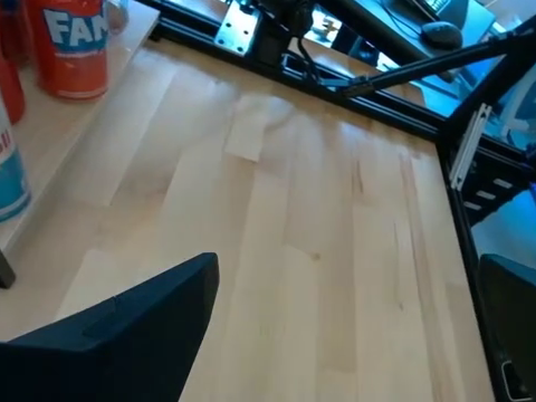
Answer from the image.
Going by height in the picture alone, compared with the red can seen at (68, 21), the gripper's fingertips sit lower.
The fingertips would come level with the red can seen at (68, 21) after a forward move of 22.9 cm.
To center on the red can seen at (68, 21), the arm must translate left.
